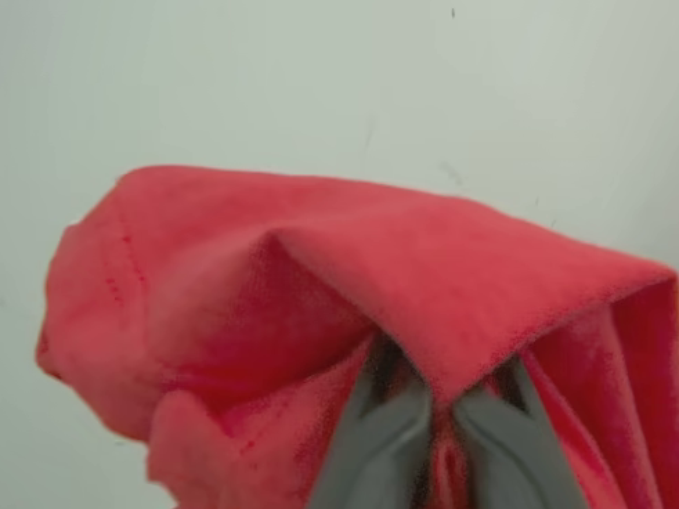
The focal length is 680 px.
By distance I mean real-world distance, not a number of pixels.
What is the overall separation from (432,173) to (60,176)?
349mm

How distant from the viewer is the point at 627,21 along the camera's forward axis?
2.404ft

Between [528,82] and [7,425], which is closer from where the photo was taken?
[7,425]

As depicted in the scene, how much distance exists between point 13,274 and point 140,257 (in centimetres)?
48.7

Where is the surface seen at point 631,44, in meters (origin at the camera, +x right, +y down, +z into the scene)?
(0.340, -0.245, 0.750)

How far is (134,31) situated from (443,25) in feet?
0.916

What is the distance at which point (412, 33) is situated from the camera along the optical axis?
2.070 ft

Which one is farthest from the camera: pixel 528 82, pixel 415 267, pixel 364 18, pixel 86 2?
pixel 528 82

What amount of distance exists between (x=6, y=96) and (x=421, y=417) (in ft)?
1.699

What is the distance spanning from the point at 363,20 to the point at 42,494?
0.529m

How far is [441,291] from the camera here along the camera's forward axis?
0.290 feet

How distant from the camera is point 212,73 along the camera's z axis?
56.9 centimetres

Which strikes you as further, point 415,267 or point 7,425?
point 7,425

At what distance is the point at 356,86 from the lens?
2.060 feet

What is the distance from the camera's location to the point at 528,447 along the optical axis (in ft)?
0.236

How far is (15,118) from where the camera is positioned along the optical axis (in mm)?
523

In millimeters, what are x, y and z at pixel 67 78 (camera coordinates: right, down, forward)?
(-200, -131, 527)

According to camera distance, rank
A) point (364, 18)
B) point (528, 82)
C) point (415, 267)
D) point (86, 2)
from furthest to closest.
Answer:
point (528, 82) → point (364, 18) → point (86, 2) → point (415, 267)

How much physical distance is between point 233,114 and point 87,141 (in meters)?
0.117

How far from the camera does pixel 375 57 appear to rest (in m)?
0.625

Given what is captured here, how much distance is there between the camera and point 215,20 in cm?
55.3

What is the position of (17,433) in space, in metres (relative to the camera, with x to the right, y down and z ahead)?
(-0.280, 0.158, 0.624)

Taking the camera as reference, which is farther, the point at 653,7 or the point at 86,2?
the point at 653,7
